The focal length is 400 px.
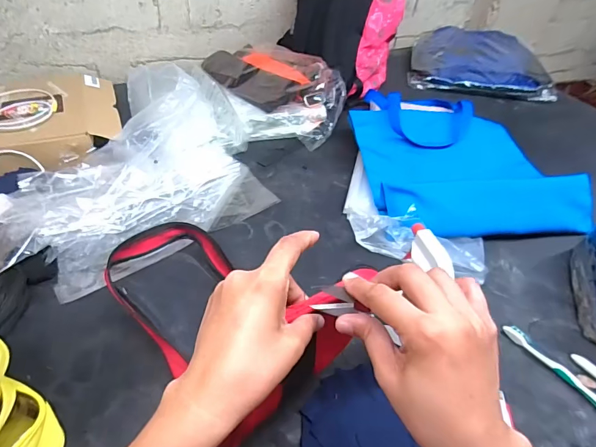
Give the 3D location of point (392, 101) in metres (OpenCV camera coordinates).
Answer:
(0.211, -0.275, 0.925)

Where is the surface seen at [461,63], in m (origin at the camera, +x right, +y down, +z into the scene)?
(0.487, -0.483, 1.251)

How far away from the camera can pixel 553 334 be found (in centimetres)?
60.3

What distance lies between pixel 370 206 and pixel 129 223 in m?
0.43

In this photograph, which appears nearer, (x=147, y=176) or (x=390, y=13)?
(x=147, y=176)

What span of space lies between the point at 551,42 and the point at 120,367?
199.2 centimetres

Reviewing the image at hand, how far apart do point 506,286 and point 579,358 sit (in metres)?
0.13

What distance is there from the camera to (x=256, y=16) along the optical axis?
1159mm

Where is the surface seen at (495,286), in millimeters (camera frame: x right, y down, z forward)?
(307, 99, 655)

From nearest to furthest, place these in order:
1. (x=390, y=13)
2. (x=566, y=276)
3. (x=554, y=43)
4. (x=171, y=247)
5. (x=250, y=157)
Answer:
1. (x=171, y=247)
2. (x=566, y=276)
3. (x=250, y=157)
4. (x=390, y=13)
5. (x=554, y=43)

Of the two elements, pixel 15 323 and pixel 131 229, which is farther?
pixel 131 229

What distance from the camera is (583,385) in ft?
1.79

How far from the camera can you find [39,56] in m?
0.96

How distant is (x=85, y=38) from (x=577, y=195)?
115.2 centimetres

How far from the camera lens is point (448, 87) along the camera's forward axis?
1.14 meters

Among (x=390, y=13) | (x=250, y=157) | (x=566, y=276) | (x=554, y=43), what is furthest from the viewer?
(x=554, y=43)

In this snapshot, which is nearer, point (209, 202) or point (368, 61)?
point (209, 202)

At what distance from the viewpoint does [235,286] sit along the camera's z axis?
26.0 cm

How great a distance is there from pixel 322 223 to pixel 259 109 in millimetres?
329

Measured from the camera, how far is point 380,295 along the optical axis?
259 millimetres

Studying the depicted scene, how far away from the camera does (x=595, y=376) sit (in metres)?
0.55

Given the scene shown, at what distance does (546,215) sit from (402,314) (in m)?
0.65

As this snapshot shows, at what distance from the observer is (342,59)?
971mm
